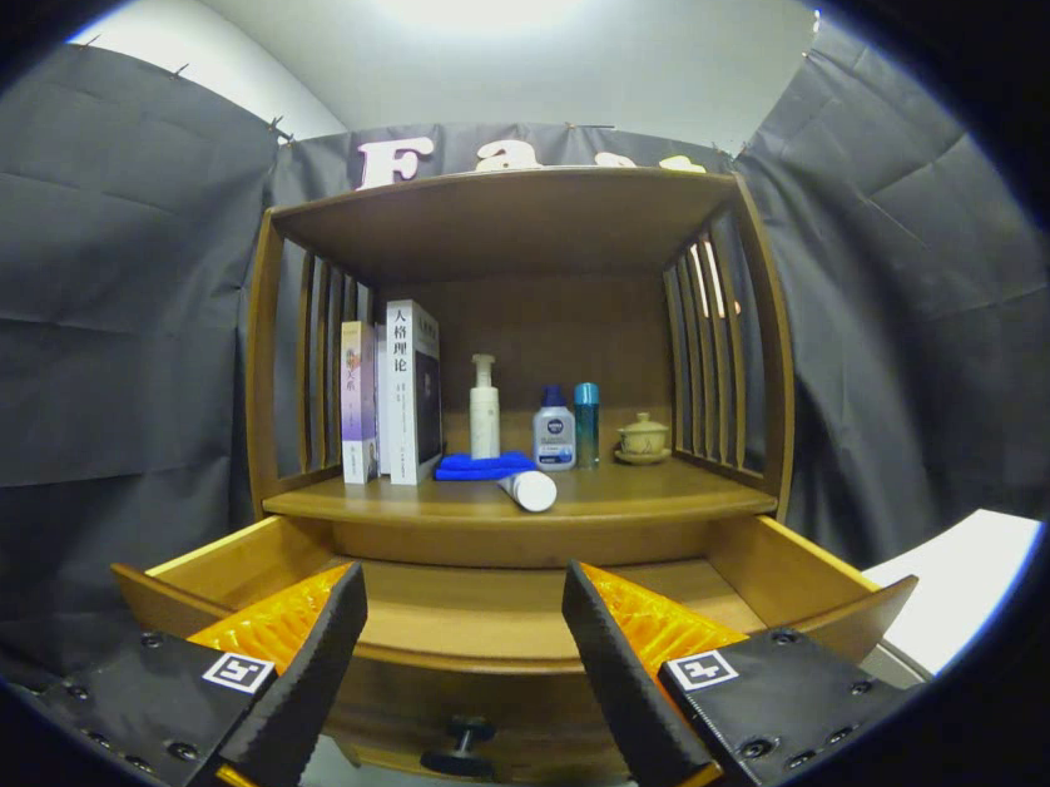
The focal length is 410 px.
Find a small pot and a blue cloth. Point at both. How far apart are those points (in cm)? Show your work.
Small pot: at (642, 437), depth ≈ 57.0 cm
Blue cloth: at (457, 469), depth ≈ 54.2 cm
Offset in the image plane ≈ 27.3 cm
Depth offset = 57.0 - 54.2 = 2.8 cm
Distance = sqrt(offset in the image plane^2 + depth offset^2) = sqrt(27.3^2 + 2.8^2) = 27.4 cm
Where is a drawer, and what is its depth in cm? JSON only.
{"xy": [425, 682], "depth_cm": 15.7}
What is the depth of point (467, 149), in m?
1.473
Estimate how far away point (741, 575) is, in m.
0.328
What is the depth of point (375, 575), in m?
0.439
